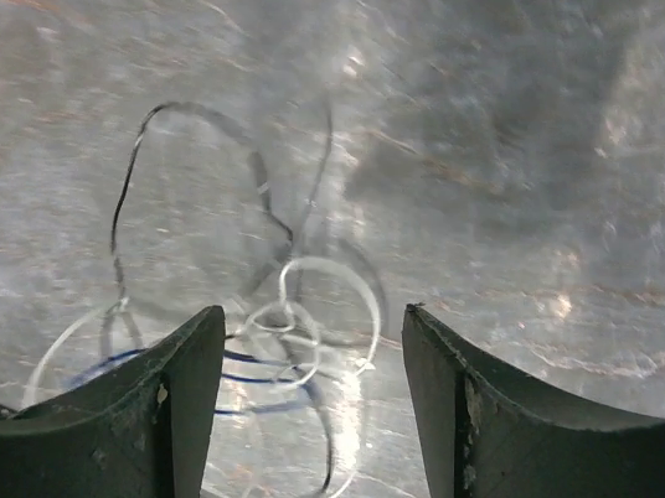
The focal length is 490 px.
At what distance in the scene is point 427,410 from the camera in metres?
0.118

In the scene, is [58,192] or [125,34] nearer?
[125,34]

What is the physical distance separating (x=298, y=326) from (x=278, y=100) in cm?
10.0

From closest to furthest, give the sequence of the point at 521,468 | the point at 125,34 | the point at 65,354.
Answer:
1. the point at 521,468
2. the point at 125,34
3. the point at 65,354

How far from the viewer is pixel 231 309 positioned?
0.233 metres

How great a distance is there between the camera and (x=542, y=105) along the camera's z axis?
0.479ft

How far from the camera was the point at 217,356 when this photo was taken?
0.137 m

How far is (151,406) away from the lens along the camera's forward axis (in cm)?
8.3

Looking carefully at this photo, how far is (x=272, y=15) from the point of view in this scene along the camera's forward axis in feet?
0.537

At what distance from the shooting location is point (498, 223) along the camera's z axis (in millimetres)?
166

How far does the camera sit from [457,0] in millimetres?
142

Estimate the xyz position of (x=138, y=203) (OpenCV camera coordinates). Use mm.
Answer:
(-91, -21, 225)

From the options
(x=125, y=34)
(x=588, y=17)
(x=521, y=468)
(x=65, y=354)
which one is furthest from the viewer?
(x=65, y=354)

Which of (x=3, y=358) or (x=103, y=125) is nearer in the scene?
(x=103, y=125)

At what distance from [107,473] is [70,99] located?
196 mm

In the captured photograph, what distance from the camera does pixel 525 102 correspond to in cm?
14.7

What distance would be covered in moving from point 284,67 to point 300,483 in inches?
8.88

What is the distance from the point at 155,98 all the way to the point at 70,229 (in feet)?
0.333

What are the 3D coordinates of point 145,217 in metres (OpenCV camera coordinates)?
(-0.088, -0.015, 0.227)

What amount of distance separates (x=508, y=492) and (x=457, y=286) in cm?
11.7

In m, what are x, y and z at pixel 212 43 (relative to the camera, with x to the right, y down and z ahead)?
(-0.044, -0.075, 0.176)

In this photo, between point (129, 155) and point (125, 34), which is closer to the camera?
point (125, 34)

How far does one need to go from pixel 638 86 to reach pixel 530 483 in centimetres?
12.0
